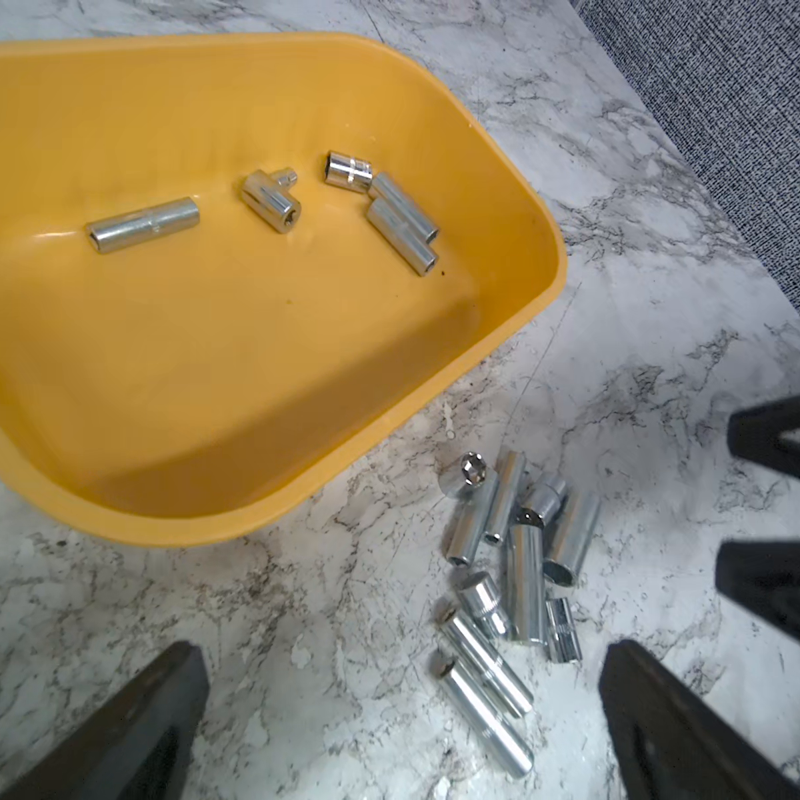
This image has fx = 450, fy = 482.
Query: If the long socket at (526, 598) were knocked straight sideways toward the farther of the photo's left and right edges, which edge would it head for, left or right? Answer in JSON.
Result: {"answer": "left"}
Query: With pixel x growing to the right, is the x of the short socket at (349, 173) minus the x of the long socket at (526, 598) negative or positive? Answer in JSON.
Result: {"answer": "negative"}
